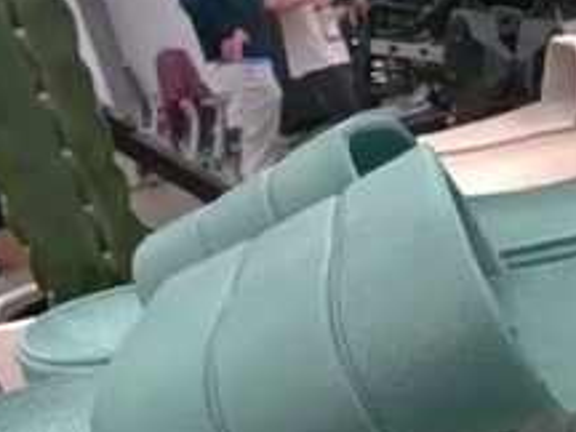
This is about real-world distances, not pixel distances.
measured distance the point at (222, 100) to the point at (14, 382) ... 4580 millimeters
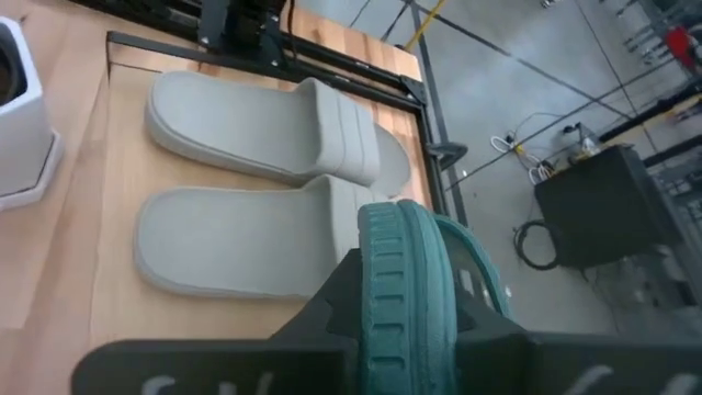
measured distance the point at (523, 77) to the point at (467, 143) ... 1437 millimeters
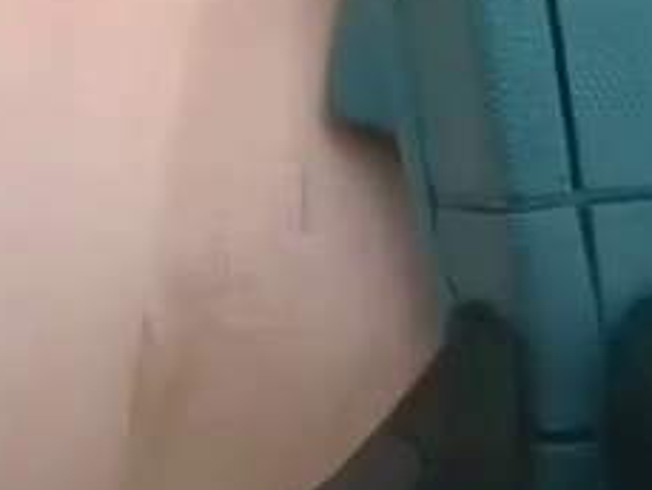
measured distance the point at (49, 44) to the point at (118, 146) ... 14 millimeters
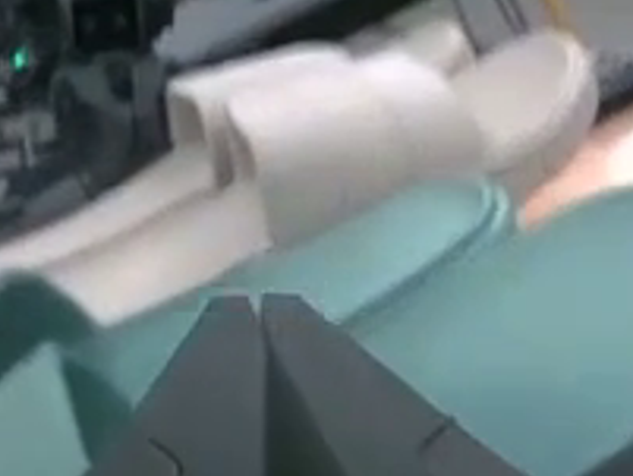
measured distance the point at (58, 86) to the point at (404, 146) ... 285 millimeters
